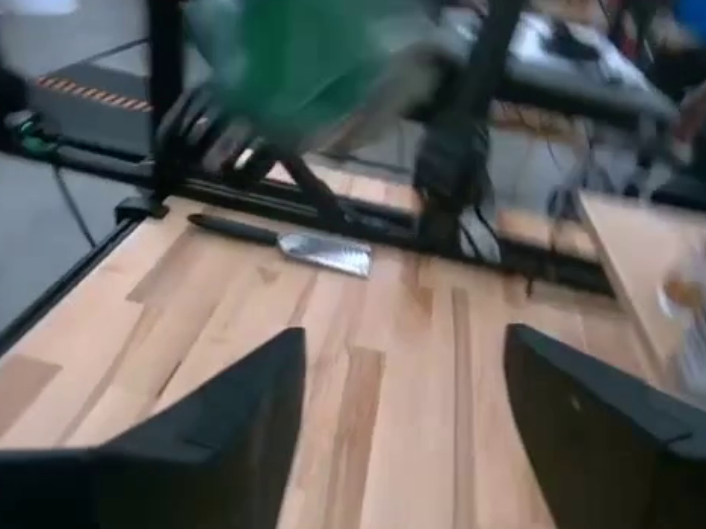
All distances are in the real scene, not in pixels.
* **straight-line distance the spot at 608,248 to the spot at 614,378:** 40.6cm.
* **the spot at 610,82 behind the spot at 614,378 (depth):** 83.2cm.
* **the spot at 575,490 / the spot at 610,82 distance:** 101.7cm.
